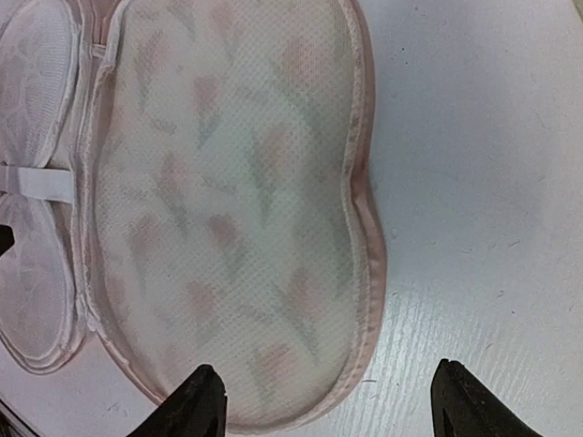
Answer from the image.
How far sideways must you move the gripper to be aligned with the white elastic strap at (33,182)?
22.4 cm left

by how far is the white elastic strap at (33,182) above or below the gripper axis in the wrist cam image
0.3 cm up

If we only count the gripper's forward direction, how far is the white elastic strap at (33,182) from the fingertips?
14.0 cm

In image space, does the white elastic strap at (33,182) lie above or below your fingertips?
above

